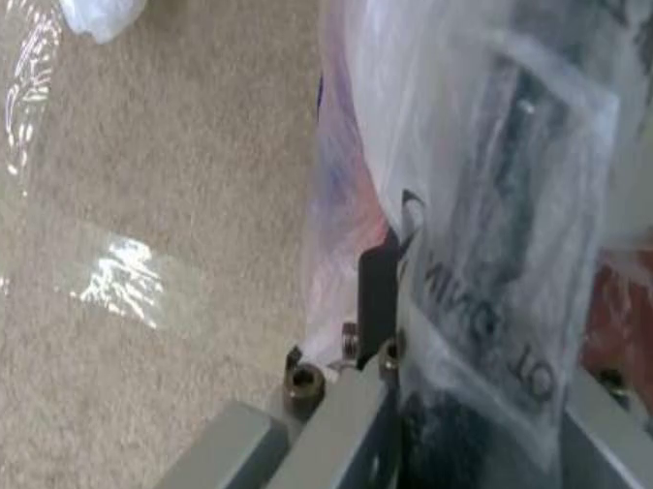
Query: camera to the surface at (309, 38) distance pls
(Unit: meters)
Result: Around 0.320 m.
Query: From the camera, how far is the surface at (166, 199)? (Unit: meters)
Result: Around 0.333 m.
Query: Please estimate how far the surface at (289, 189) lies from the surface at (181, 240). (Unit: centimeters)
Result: Around 7.8 cm.
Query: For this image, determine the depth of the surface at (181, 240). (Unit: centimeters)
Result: Around 33.6 cm.
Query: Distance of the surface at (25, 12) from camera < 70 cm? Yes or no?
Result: Yes.
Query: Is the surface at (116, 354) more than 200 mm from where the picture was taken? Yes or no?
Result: Yes.
